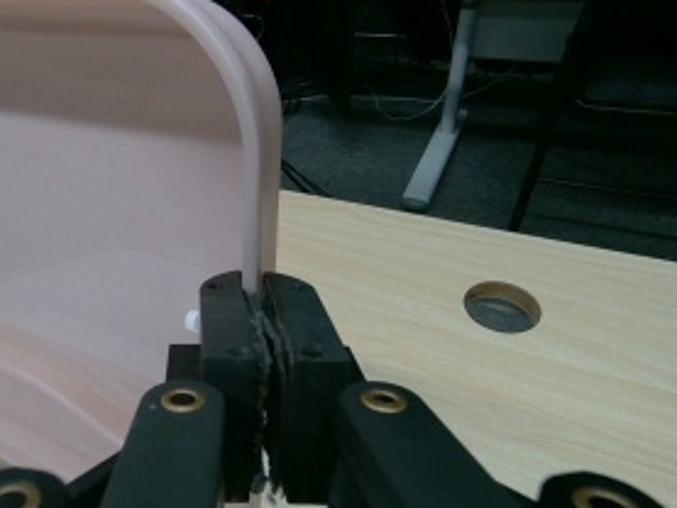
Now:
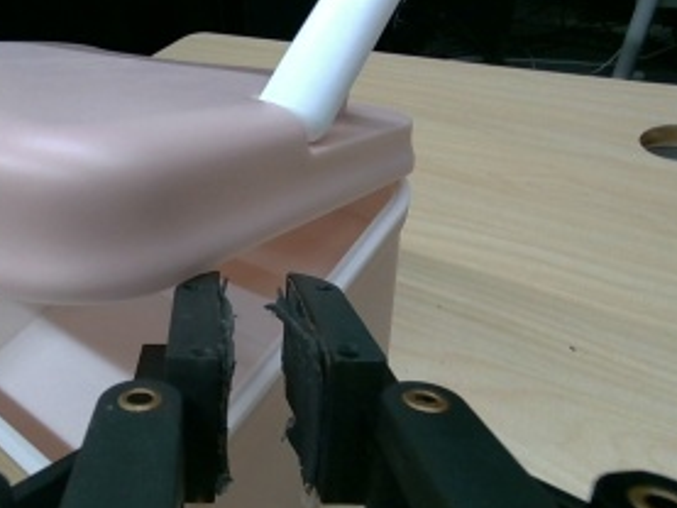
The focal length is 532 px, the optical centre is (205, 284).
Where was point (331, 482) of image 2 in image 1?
on the gripper
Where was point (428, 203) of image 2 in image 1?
hidden
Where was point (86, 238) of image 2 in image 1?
out of view
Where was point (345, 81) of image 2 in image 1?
out of view
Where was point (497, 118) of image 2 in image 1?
[333, 273]
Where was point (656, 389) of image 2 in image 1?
out of view
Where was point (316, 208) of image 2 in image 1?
out of view
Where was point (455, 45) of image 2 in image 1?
[306, 84]
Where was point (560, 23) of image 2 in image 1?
[395, 61]
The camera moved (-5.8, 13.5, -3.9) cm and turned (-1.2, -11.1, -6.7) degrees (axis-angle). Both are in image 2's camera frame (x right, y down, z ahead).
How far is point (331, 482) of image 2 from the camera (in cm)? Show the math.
Same point in image 1: it moves with the camera, so can't triangulate
Estimated depth ≈ 7.7 cm
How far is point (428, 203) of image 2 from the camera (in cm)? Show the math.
Same point in image 1: hidden, so can't triangulate
Estimated depth ≈ 37.3 cm
